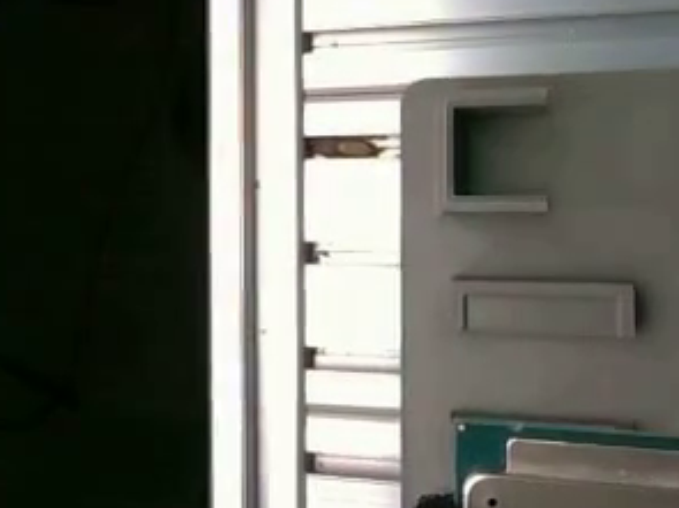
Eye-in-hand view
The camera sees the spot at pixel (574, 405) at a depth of 0.32 metres.
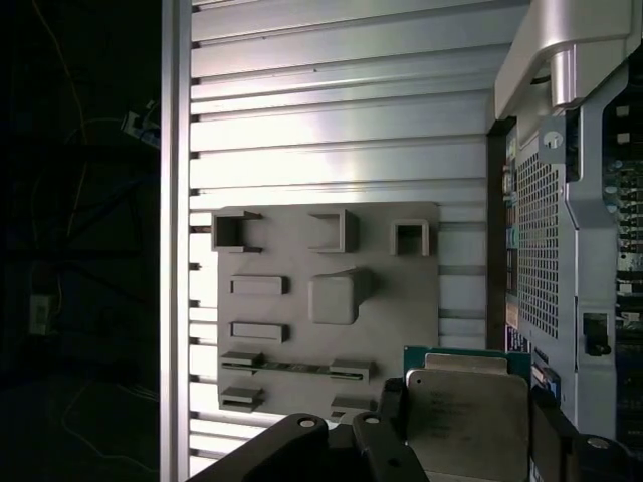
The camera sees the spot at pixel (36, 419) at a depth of 1.43 metres.
